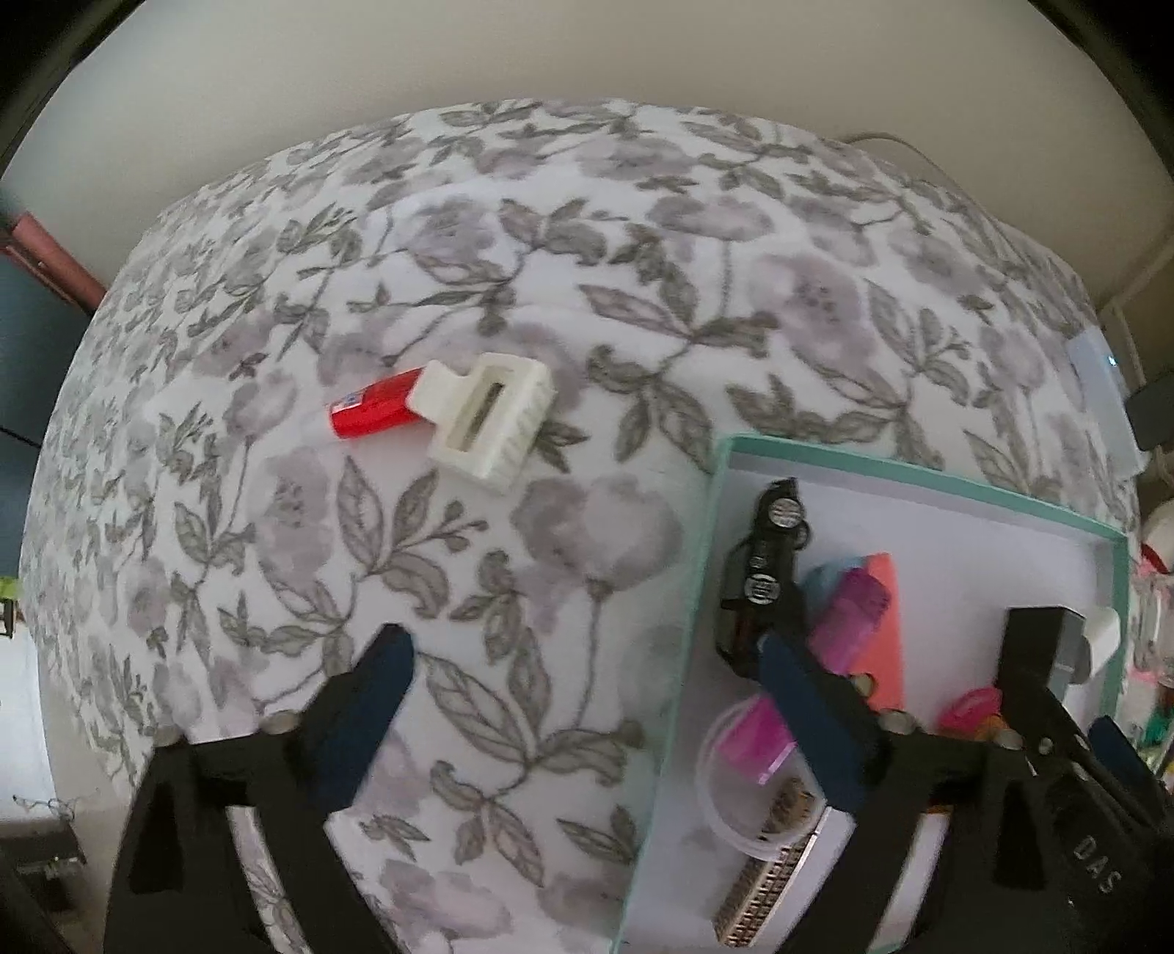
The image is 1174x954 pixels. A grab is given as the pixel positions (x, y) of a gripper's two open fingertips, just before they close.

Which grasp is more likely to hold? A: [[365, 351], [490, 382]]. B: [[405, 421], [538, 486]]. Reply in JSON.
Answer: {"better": "B", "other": "finger_hits_object"}

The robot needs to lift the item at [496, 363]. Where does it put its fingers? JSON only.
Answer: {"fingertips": [[461, 522], [542, 350]]}

